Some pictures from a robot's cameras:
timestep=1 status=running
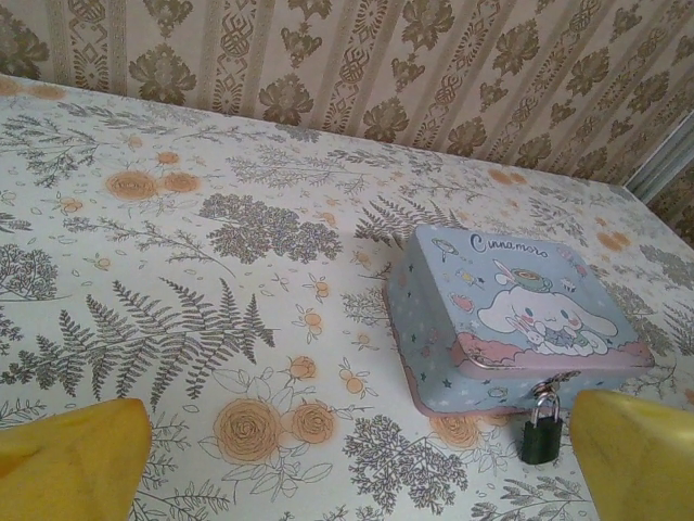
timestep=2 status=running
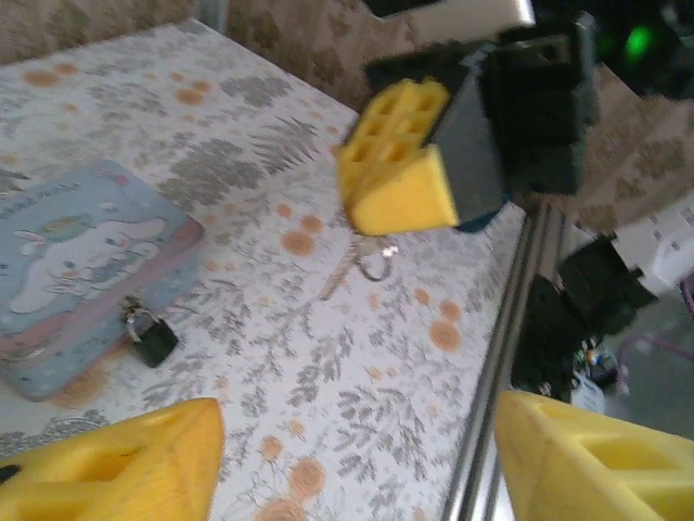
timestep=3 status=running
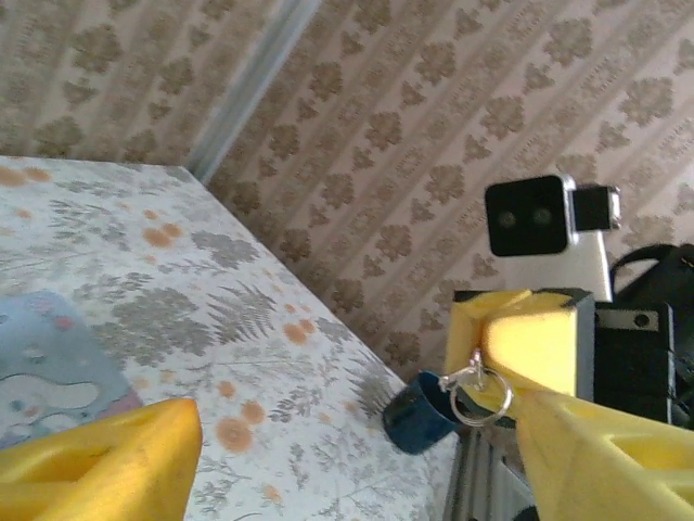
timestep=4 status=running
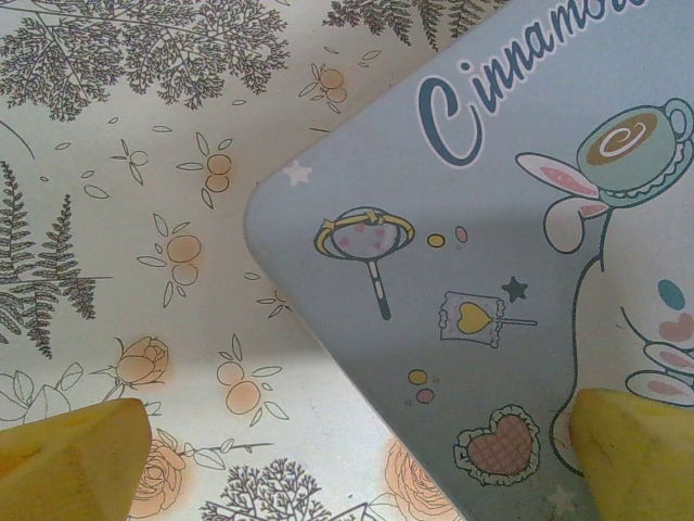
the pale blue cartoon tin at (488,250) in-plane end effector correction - Right by 2.9 cm, up by 3.3 cm.
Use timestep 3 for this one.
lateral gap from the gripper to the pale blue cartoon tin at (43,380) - Left by 20.3 cm.
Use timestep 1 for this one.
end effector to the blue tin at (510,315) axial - 18.0 cm.
